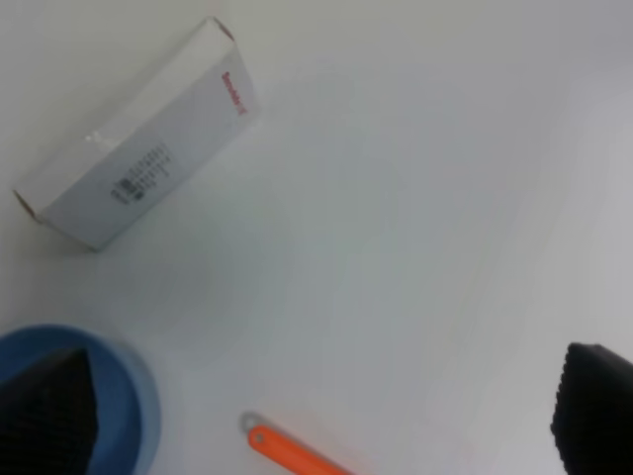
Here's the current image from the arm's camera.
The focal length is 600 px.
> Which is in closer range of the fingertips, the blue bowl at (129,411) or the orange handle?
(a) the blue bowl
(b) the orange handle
b
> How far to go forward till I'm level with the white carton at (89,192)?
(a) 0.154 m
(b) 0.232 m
b
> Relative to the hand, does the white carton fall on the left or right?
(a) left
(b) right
a
